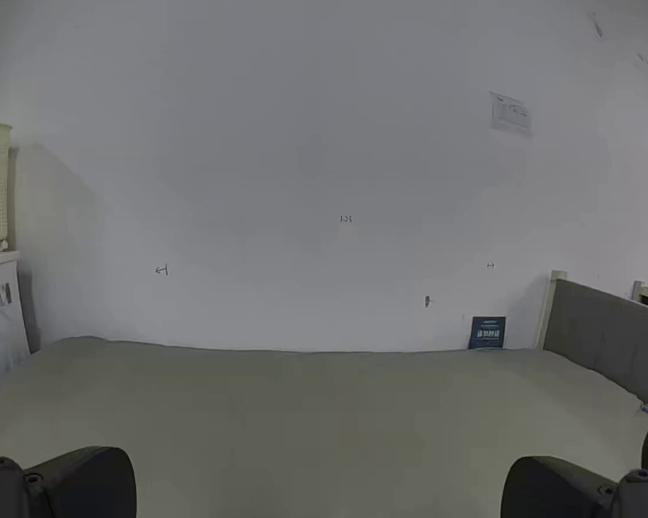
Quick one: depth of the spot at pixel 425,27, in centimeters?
107.6 cm
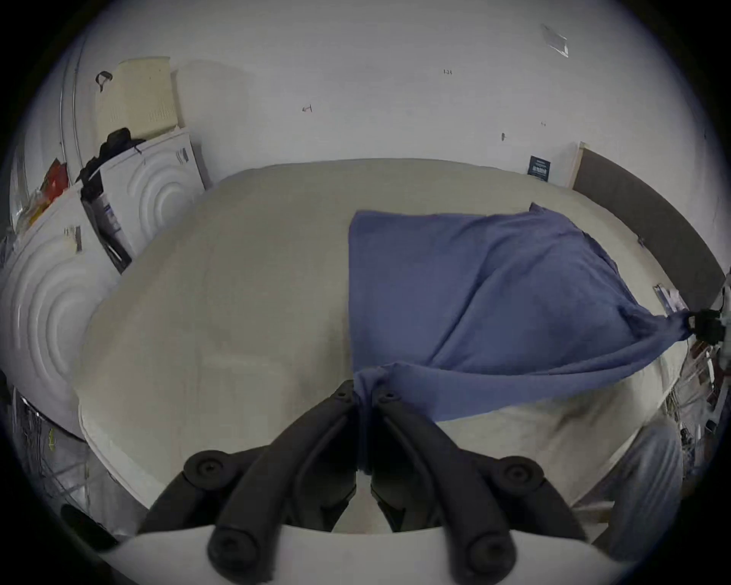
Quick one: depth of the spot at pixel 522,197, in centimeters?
55.4 cm
